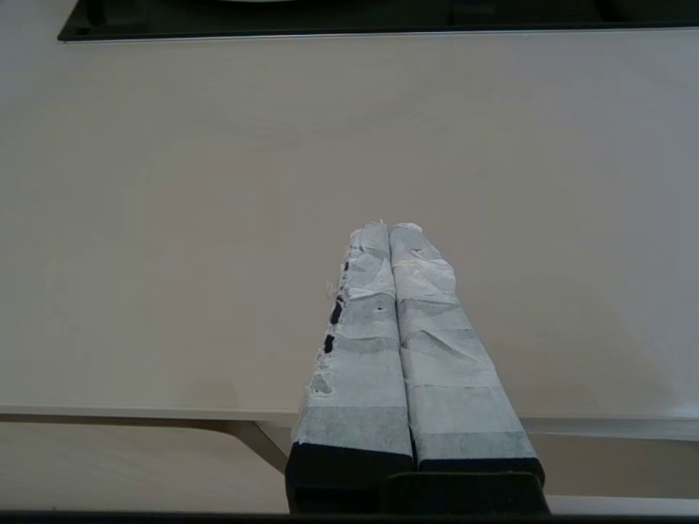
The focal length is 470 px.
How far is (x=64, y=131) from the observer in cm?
32.2

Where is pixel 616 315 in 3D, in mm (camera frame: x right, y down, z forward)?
(134, 27, 236)

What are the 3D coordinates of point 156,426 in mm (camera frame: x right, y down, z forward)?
(-88, 76, 215)

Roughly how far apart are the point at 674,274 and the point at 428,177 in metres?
0.142

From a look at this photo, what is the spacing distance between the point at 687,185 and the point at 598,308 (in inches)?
4.19

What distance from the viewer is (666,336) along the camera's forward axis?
229 mm

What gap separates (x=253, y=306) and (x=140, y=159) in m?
0.137

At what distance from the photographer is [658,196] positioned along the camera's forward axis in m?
0.274

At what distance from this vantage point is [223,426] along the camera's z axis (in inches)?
8.48

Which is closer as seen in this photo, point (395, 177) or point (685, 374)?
point (685, 374)

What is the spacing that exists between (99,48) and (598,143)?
0.369m

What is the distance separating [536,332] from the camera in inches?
9.18

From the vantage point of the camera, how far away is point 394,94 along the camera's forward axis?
330 millimetres

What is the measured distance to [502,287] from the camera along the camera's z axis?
24.8 centimetres

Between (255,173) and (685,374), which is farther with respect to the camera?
(255,173)

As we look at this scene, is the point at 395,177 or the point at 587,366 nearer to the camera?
the point at 587,366

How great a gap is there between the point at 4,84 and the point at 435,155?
31.9 cm

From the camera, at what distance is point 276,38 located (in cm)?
36.7

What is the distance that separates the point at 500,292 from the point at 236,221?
0.153 meters

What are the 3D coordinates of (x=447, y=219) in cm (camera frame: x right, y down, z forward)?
(5.6, -2.4, 27.3)

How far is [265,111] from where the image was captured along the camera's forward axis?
326mm
